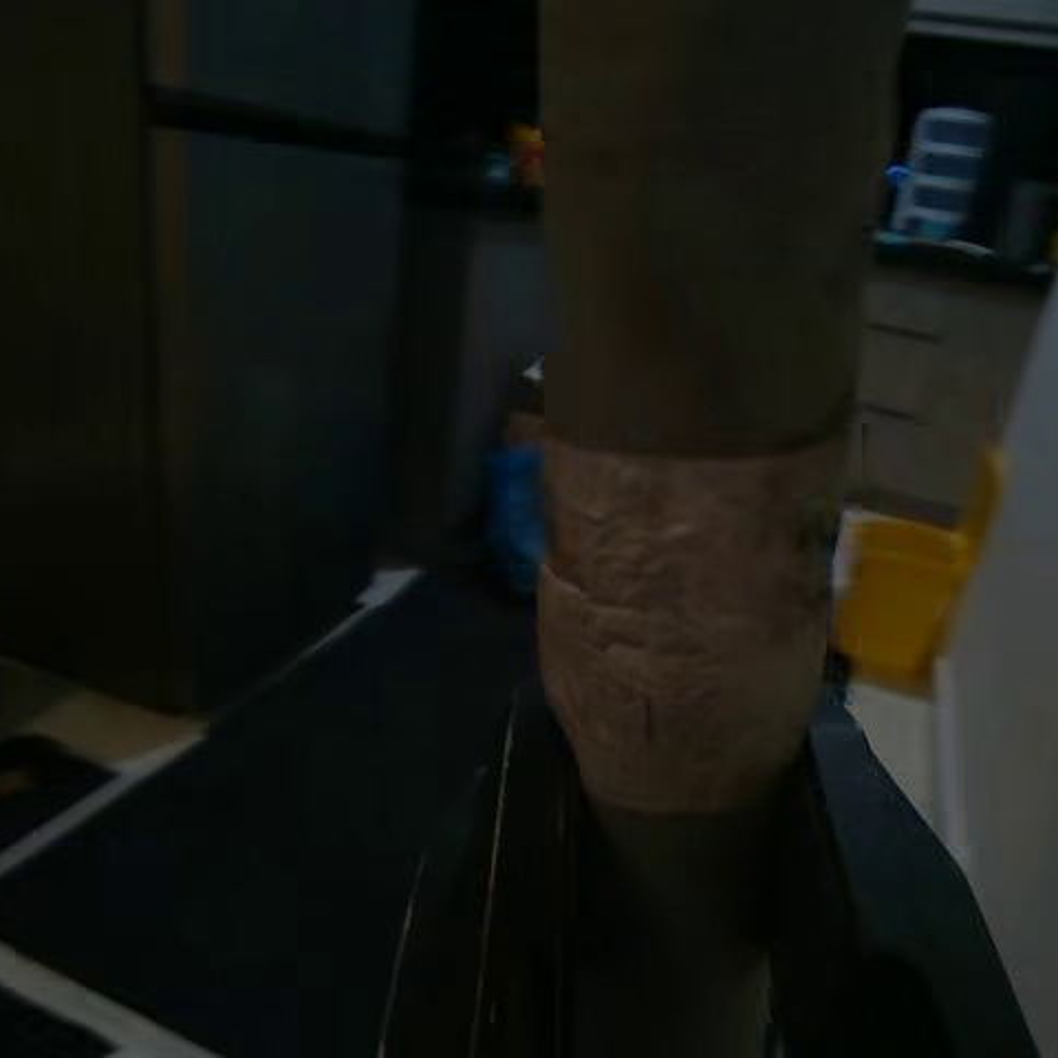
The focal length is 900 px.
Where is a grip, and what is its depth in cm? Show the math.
Position in the image: (691, 640)
Edges: (539, 618), (825, 635)
Size in pixels = √((825 - 539)² + (635 - 618)²) = 287 px
Physical size ≈ 2.3 cm
Distance from the camera = focal length × physical size / size in pixels = 900 × 2.3 / 287 = 7.2 cm
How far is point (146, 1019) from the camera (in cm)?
91.7
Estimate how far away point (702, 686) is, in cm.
6.7
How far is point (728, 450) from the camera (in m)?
0.062
